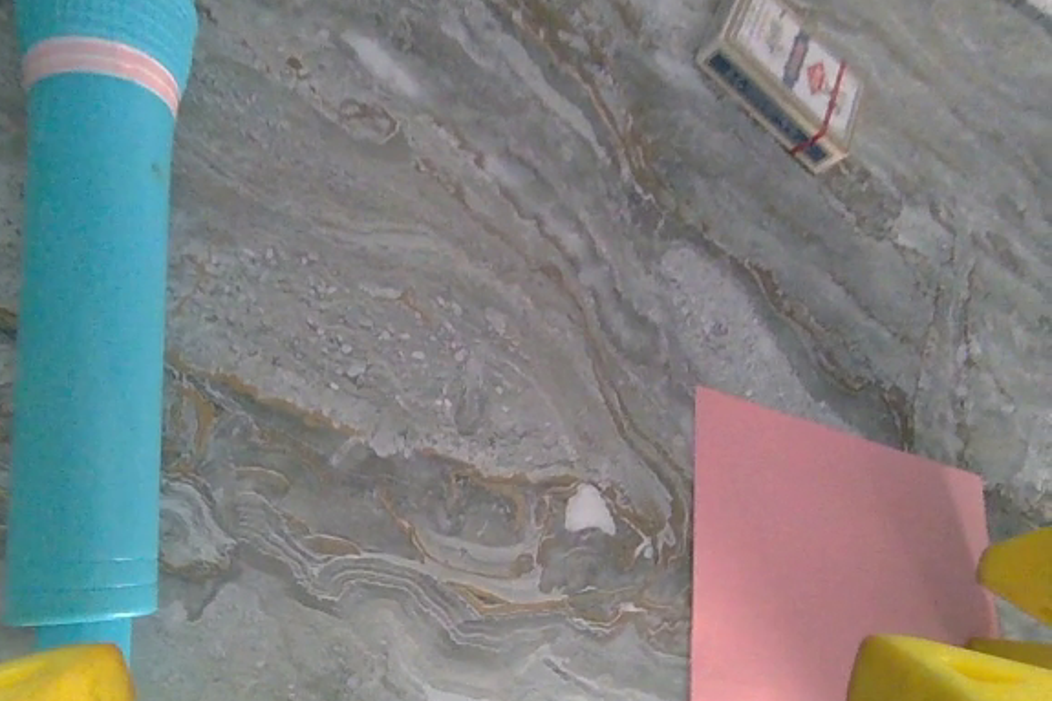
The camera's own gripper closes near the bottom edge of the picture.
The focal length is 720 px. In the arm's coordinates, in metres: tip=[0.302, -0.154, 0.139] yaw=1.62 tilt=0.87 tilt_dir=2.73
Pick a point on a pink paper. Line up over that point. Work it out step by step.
Pink paper: pixel (835, 539)
Going straight down, the gripper lands at: (275, 655)
Gap right in the picture ~ 0.238 m
Gap up in the picture ~ 0.046 m
Picture right, in the arm's axes = (cos(yaw), sin(yaw)) = (cos(1.62), sin(1.62)) = (-0.049, 0.999)
Picture up, in the arm's axes = (-sin(yaw), cos(yaw)) = (-0.999, -0.049)
Move = gap right * picture right + gap up * picture up = 0.238 * (-0.049, 0.999) + 0.046 * (-0.999, -0.049) = (-0.058, 0.236) m
Goal = tip + move = (0.302, -0.154) + (-0.058, 0.236) = (0.244, 0.082) m
Length of the move = sqrt((-0.058)**2 + 0.236**2) = 0.243 m
Lined up to begin with (within 0.02 m)? 0.243 >= 0.02, so no
